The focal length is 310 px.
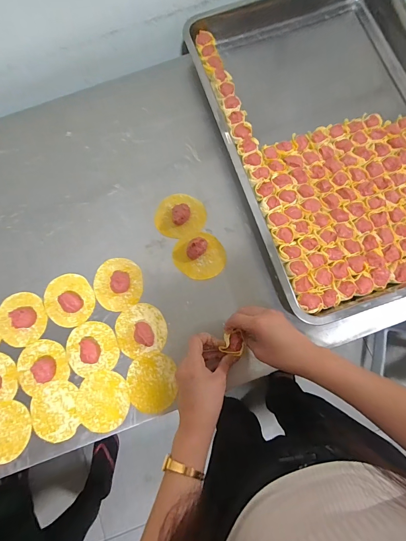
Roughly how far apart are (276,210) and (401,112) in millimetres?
320

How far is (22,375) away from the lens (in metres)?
0.48

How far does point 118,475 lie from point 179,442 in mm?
1018

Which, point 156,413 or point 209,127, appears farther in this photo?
point 209,127

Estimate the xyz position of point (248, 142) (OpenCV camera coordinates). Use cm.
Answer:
(7.8, -21.8, 52.2)

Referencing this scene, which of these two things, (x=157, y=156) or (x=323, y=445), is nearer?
(x=157, y=156)

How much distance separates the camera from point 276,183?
1.657 feet

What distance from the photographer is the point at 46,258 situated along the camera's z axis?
53.6 centimetres

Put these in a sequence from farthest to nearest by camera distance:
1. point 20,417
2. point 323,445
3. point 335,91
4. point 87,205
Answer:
point 323,445 → point 335,91 → point 87,205 → point 20,417

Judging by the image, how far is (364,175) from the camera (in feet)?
1.65

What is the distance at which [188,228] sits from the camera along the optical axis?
52.4cm

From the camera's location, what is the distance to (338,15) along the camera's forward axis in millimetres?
637

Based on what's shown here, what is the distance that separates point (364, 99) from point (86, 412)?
76.1cm

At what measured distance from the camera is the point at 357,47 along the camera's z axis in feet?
2.04

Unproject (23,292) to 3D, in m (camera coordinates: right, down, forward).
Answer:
(-0.299, 0.037, 0.510)

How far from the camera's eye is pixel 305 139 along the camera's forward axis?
1.713 ft

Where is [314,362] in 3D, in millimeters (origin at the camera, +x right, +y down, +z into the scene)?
(136, 113, 374)

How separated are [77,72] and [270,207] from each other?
477 millimetres

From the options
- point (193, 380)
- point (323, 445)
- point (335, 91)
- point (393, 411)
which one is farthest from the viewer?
point (323, 445)

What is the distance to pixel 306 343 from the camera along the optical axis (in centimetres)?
38.2

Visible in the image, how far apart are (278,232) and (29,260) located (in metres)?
0.43

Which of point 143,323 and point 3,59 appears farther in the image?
point 3,59

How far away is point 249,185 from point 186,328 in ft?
0.81
